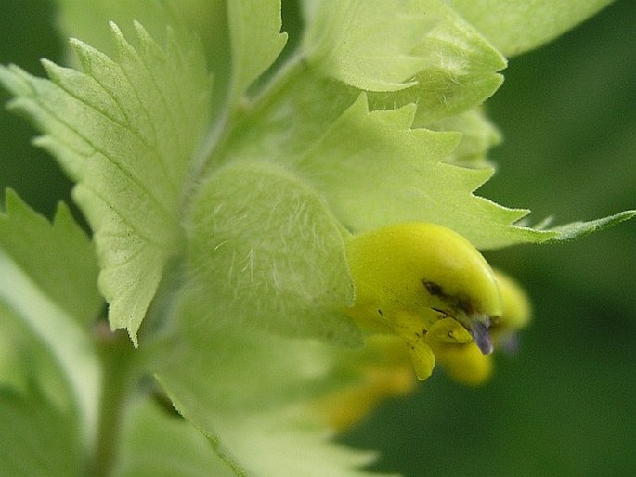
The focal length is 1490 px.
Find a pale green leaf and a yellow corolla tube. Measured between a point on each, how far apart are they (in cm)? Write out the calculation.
Pale green leaf: at (404, 177), depth ≈ 8.7 cm
Yellow corolla tube: at (424, 291), depth ≈ 8.3 cm
Difference across the image ≈ 0.7 cm
Depth difference = 8.7 - 8.3 = 0.4 cm
Straight-line distance = √(difference across the image² + depth difference²) = √(0.7² + 0.4²) = 0.8 cm
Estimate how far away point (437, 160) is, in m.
0.085
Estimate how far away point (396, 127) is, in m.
0.085
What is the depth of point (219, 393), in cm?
10.5
